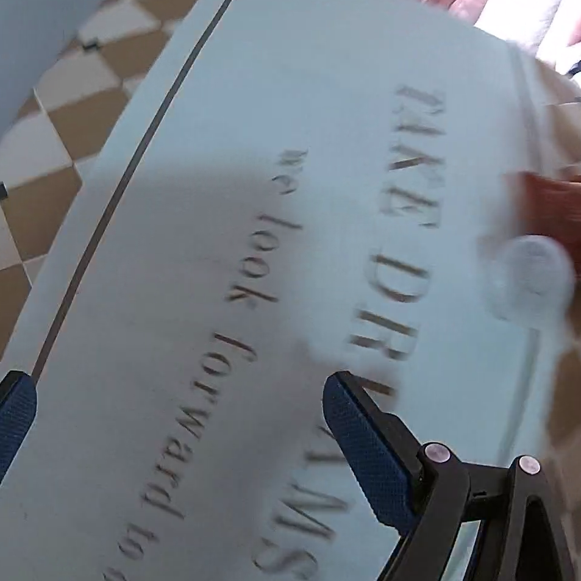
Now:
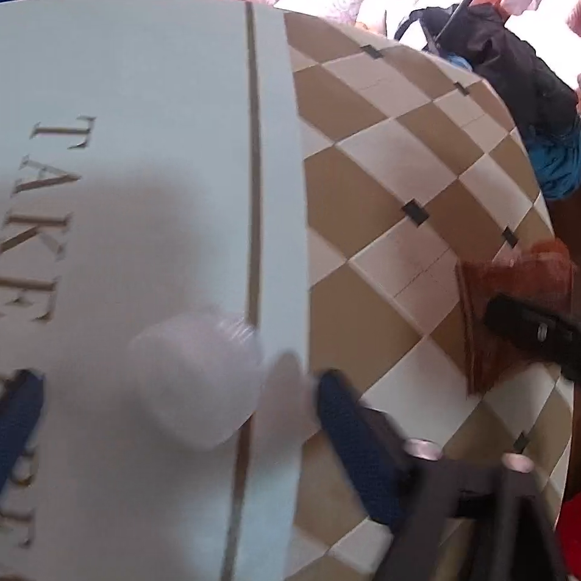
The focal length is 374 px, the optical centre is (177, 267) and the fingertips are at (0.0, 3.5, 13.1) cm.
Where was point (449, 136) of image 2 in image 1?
out of view
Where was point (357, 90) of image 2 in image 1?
[580, 130]
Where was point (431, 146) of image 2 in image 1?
out of view
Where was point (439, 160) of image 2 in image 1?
out of view
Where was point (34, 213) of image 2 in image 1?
[417, 147]
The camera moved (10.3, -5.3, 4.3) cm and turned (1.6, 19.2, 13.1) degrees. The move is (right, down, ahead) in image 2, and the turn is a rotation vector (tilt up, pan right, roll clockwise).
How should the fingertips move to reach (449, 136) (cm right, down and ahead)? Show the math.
In image 1: out of view, so can't triangulate
Depth by eye ~ 17.0 cm
Right of the camera ~ 16.3 cm
Down from the camera ~ -7.9 cm
Offset = (right, down, depth) - fingertips = (16.3, -7.9, 17.0) - (0.0, 3.5, 13.1) = (16.3, -11.4, 3.9) cm
Between the fingers? no
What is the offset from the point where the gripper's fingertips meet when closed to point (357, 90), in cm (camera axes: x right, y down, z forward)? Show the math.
In image 1: (580, 130)
Lens distortion: too large to triangulate
Depth by eye ~ 17.2 cm
Right of the camera ~ 10.0 cm
Down from the camera ~ -9.8 cm
Offset = (right, down, depth) - fingertips = (10.0, -9.8, 17.2) - (0.0, 3.5, 13.1) = (10.0, -13.3, 4.1) cm
Between the fingers? no
